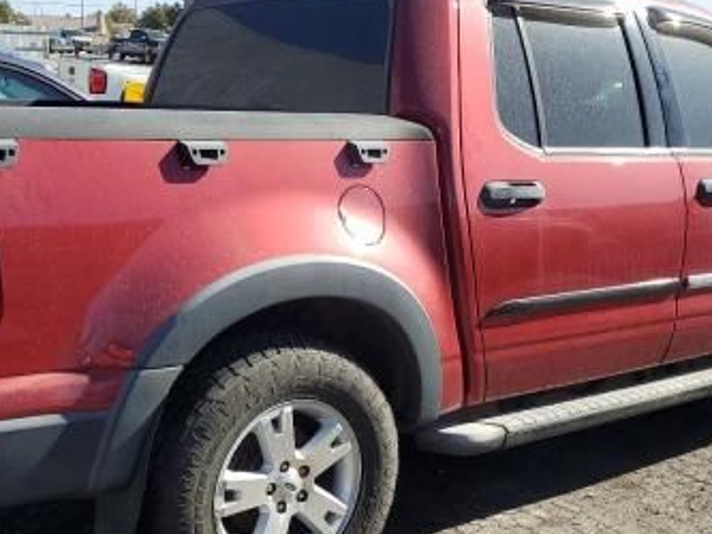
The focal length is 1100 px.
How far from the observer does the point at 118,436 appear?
8.94 ft

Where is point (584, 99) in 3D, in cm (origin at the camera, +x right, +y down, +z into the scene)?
(79, -58, 390)

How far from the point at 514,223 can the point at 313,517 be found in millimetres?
1132

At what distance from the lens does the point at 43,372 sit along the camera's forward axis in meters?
2.64

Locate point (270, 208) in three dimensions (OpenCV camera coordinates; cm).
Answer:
(-23, -16, 298)

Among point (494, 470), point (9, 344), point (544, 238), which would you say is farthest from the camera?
point (494, 470)

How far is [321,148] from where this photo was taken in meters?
3.09

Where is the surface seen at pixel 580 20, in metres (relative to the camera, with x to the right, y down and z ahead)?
(0.79, -0.87, 3.97)

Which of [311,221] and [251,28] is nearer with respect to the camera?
[311,221]

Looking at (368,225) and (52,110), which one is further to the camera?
(368,225)

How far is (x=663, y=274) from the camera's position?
408 centimetres

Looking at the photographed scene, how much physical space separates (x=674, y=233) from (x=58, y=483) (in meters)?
2.45

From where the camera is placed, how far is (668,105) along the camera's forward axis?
420 centimetres

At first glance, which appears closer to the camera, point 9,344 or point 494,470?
point 9,344

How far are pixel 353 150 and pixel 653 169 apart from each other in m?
1.38

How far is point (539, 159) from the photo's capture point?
3631 millimetres

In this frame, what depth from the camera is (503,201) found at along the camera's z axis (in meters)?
3.49

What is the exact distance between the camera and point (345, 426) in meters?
3.19

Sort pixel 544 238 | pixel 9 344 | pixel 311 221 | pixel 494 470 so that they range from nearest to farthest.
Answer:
pixel 9 344, pixel 311 221, pixel 544 238, pixel 494 470

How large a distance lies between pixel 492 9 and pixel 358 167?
84 centimetres

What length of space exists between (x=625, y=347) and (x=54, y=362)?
86.6 inches

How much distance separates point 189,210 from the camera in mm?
2825

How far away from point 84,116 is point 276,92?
1.39 m
